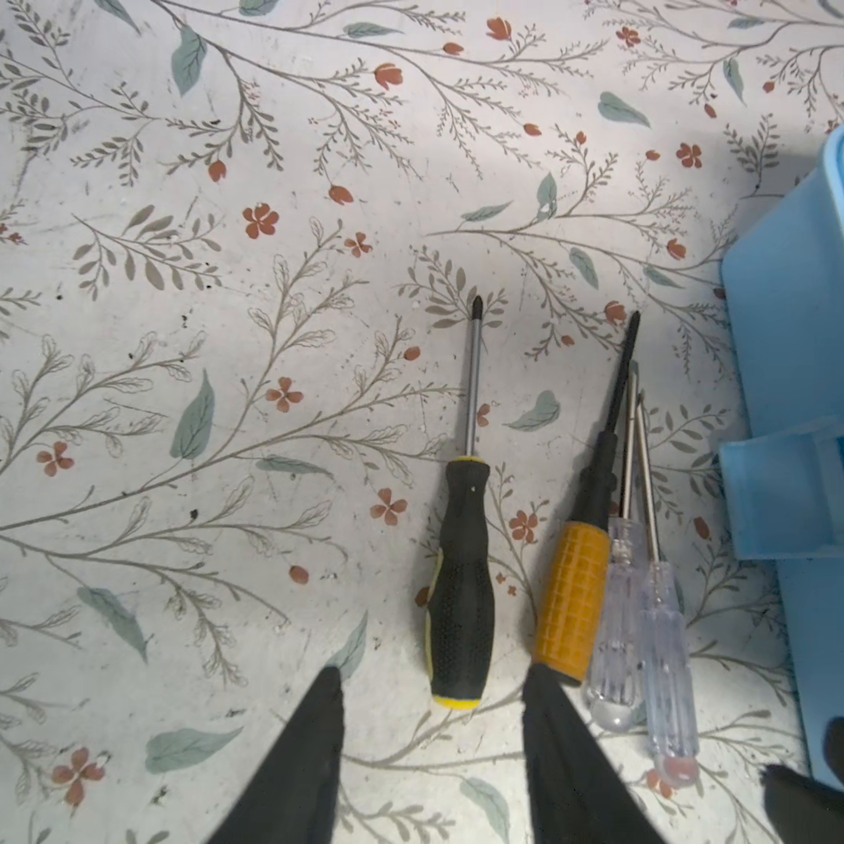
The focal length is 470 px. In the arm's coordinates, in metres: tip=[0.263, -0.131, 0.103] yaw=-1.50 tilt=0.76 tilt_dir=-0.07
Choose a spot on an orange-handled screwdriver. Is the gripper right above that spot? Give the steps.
Orange-handled screwdriver: at (574, 599)
Going straight down, the gripper lands at: (393, 637)
Gap right in the image ≈ 0.065 m
Gap up in the image ≈ 0.012 m
Image right, in the arm's axes = (cos(yaw), sin(yaw)) = (cos(-1.50), sin(-1.50)) = (0.071, -0.997)
Image up, in the arm's axes = (-sin(yaw), cos(yaw)) = (0.997, 0.071)
Move = gap right × image right + gap up × image up = 0.065 × (0.071, -0.997) + 0.012 × (0.997, 0.071) = (0.017, -0.064) m
Target = tip + move = (0.263, -0.131) + (0.017, -0.064) = (0.280, -0.195) m
Length of the move = √(0.017² + (-0.064)²) = 0.066 m
Lined up (within 0.02 m)? 0.066 ≥ 0.02, so no
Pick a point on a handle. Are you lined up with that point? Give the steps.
Handle: at (461, 605)
Going straight down, the gripper lands at: (393, 637)
Gap right in the image ≈ 0.022 m
Gap up in the image ≈ 0.011 m
Image right, in the arm's axes = (cos(yaw), sin(yaw)) = (cos(-1.50), sin(-1.50)) = (0.071, -0.997)
Image up, in the arm's axes = (-sin(yaw), cos(yaw)) = (0.997, 0.071)
Move = gap right × image right + gap up × image up = 0.022 × (0.071, -0.997) + 0.011 × (0.997, 0.071) = (0.013, -0.021) m
Target = tip + move = (0.263, -0.131) + (0.013, -0.021) = (0.276, -0.152) m
Length of the move = √(0.013² + (-0.021)²) = 0.025 m
Lined up (within 0.02 m)? 0.025 ≥ 0.02, so no
